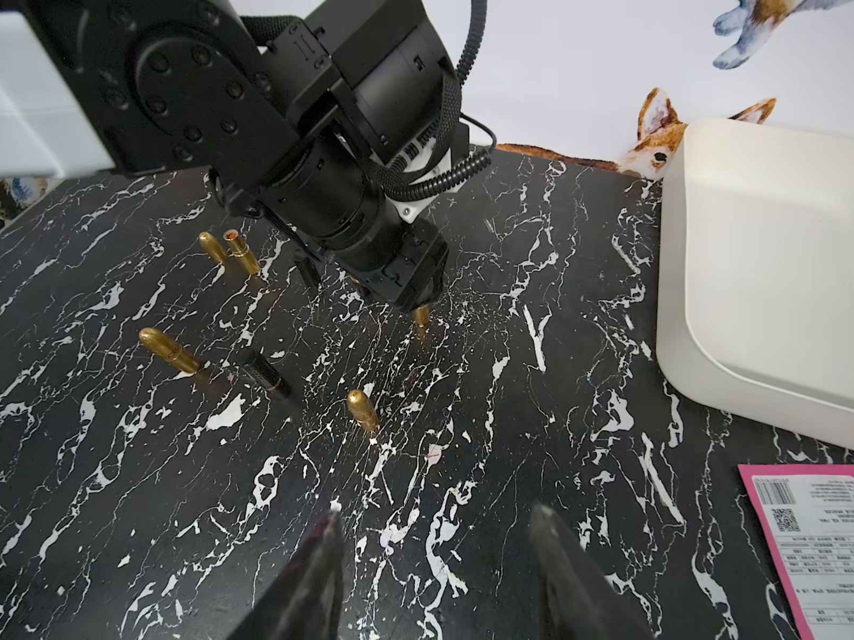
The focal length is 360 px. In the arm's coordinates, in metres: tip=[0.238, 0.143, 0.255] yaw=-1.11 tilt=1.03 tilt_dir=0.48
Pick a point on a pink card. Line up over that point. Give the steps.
Pink card: at (848, 576)
Going straight down, the gripper lands at: (453, 555)
Offset right in the image ~ 0.318 m
Offset up in the image ~ -0.011 m
Image right, in the arm's axes = (cos(yaw), sin(yaw)) = (cos(-1.11), sin(-1.11)) = (0.445, -0.896)
Image up, in the arm's axes = (-sin(yaw), cos(yaw)) = (0.896, 0.445)
Move = offset right * image right + offset up * image up = 0.318 * (0.445, -0.896) + (-0.011) * (0.896, 0.445) = (0.132, -0.290) m
Goal = tip + move = (0.238, 0.143) + (0.132, -0.290) = (0.370, -0.147) m
Length of the move = sqrt(0.132**2 + (-0.290)**2) = 0.319 m
Lined up before the move (within 0.02 m)? 0.319 >= 0.02, so no
